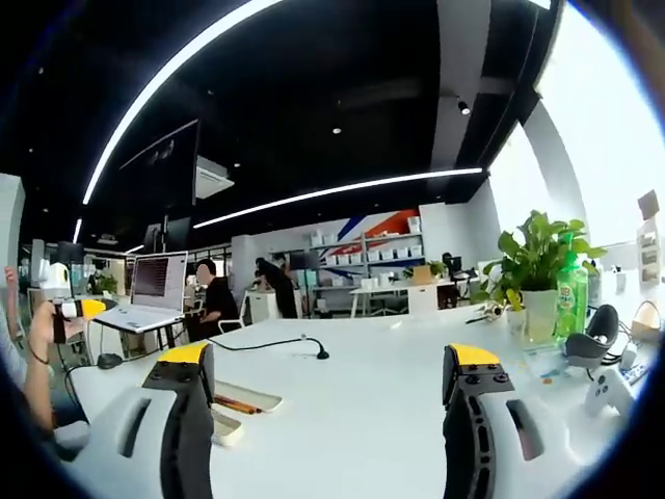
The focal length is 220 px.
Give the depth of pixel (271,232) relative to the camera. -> 6.07 m.
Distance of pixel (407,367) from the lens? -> 0.45 m.
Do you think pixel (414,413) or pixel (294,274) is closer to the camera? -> Pixel (414,413).
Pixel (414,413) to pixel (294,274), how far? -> 4.18 m.
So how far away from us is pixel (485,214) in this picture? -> 3.68 m.
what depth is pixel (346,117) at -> 2.49 m.
